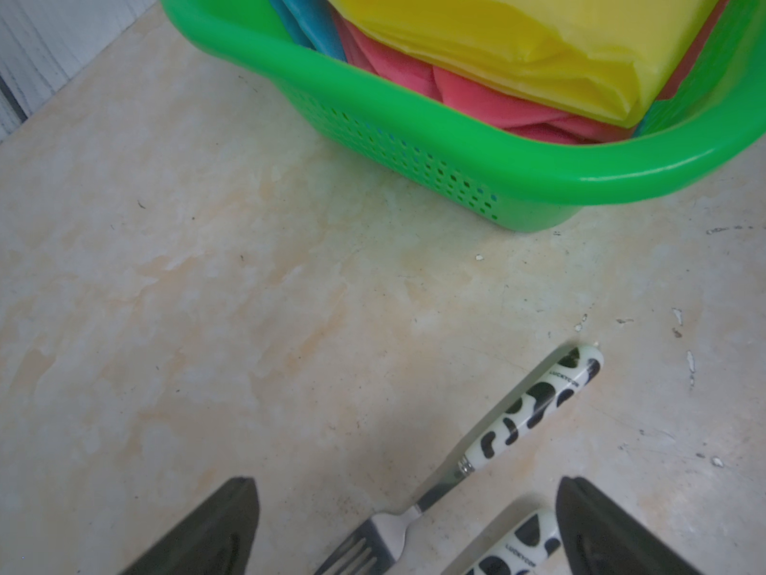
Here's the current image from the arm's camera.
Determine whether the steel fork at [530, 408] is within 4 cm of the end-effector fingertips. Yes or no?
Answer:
No
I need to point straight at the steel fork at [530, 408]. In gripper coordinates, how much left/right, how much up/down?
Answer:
6.5 cm to the right and 2.5 cm down
